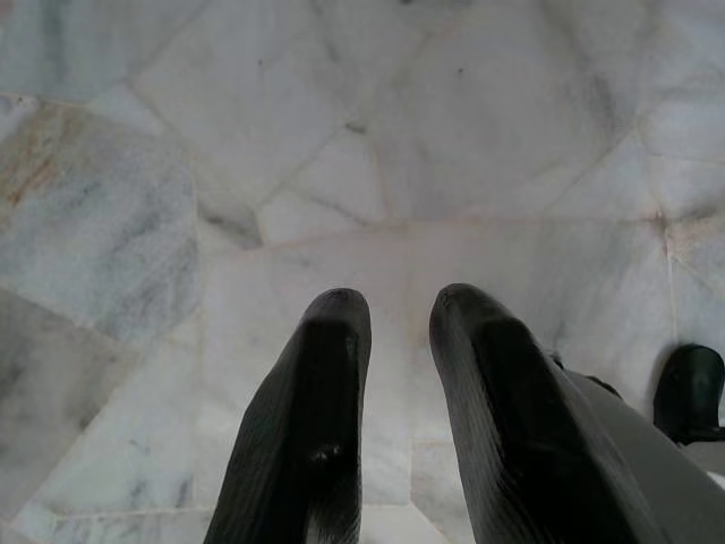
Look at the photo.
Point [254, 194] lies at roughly 29.6 in from the camera.
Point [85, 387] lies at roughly 29.6 in from the camera.
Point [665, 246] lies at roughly 26.4 in from the camera.
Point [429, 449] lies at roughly 26.7 in from the camera.
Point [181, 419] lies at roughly 28.8 in from the camera.
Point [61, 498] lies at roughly 29.2 in from the camera.
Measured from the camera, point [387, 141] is 28.9 in away.
